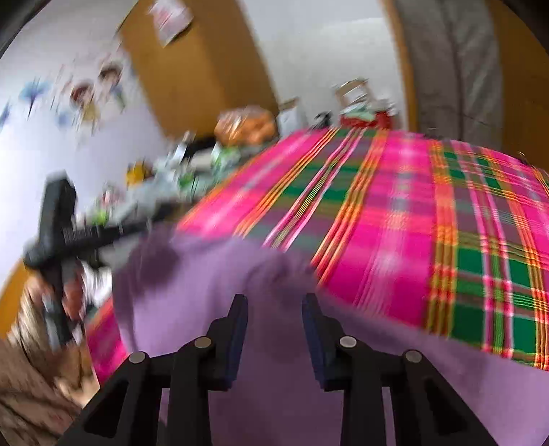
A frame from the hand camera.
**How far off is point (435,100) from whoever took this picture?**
about 1126 mm

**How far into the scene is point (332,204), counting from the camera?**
about 309 mm

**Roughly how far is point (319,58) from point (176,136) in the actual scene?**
about 1220 mm

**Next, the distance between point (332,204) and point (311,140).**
about 306 mm

